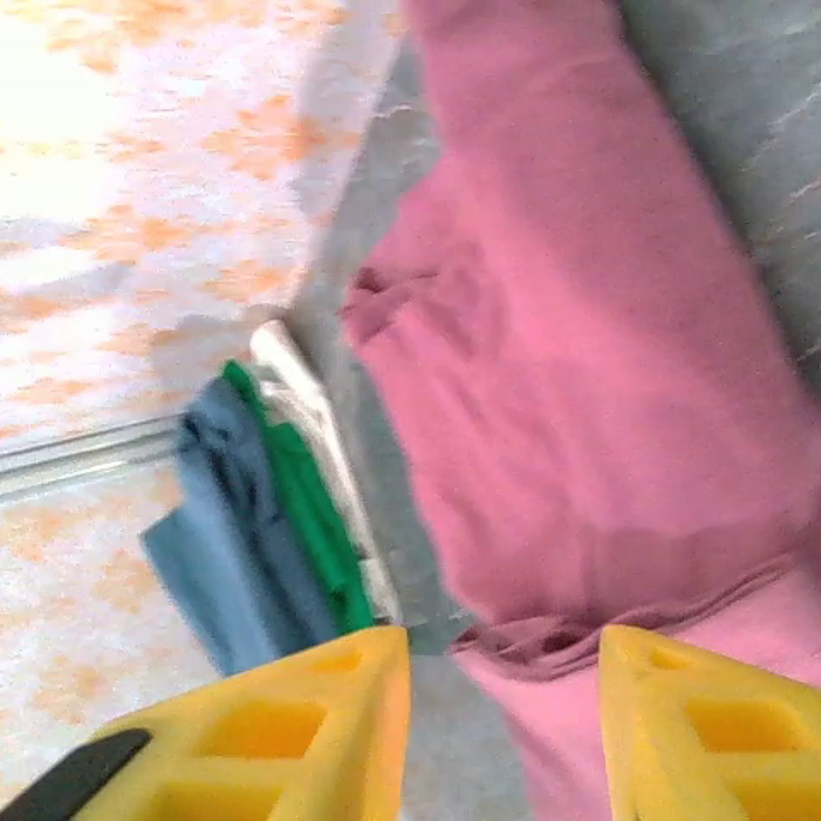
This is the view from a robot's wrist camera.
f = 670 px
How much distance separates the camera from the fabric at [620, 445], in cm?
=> The fabric at [620, 445] has a depth from the camera of 13.7 cm.
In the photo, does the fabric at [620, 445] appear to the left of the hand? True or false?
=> False.
